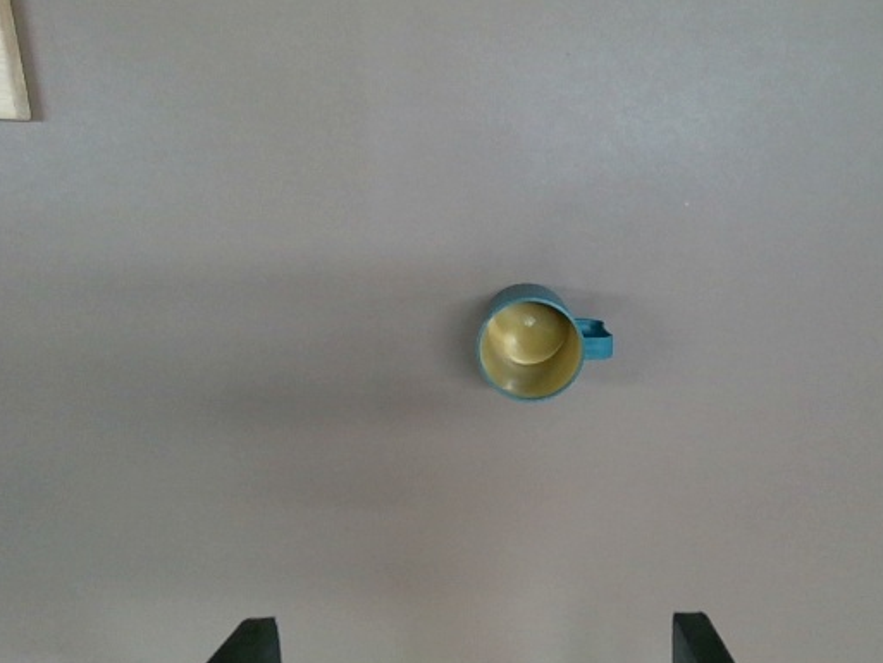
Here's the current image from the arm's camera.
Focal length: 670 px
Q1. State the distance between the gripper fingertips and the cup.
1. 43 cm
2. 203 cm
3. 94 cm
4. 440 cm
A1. 1

